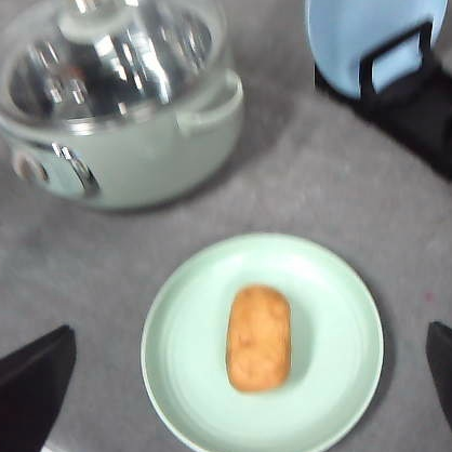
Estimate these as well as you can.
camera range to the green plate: 40.1 cm
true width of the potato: 4.9 cm
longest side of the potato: 8.5 cm
